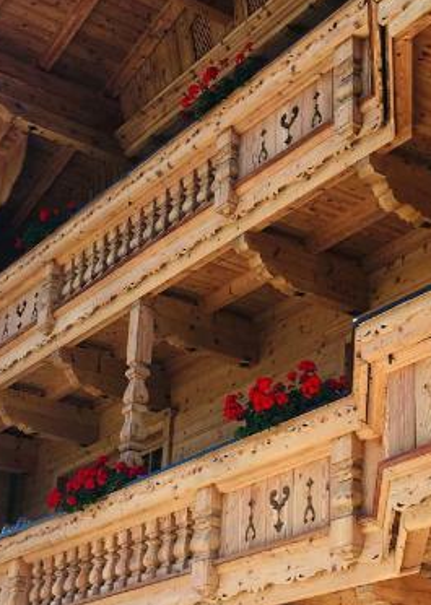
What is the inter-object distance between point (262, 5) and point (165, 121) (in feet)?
6.59

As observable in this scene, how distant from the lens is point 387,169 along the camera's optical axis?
9.39 m

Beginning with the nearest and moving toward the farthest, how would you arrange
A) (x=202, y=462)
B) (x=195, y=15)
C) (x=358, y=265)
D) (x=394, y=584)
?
(x=394, y=584) < (x=202, y=462) < (x=358, y=265) < (x=195, y=15)

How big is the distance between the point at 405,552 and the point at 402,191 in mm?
2997

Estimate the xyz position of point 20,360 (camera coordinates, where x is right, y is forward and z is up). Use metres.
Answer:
(-2.03, 13.66, -0.60)

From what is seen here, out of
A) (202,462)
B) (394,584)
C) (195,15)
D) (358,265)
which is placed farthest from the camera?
(195,15)

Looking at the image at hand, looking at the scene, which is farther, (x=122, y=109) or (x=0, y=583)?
(x=122, y=109)

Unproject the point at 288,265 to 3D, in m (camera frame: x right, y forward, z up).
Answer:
(0.62, 11.04, 0.31)

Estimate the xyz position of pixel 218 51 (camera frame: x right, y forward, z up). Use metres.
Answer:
(0.04, 13.80, 2.65)

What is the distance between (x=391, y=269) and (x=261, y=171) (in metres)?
1.82

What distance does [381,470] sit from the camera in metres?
7.35

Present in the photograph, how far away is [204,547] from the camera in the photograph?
9.31m

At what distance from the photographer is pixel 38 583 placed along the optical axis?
11.8m

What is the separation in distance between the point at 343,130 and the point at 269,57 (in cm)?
370

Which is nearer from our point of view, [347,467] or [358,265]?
[347,467]

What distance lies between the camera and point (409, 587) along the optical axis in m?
8.13

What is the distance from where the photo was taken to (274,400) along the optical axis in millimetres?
9133

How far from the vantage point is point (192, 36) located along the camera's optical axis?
14388mm

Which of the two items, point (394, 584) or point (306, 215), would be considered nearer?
point (394, 584)

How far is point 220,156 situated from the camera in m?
10.9

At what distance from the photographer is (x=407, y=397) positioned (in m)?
7.25

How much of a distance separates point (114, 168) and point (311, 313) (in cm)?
426

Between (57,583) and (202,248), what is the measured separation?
3.19m
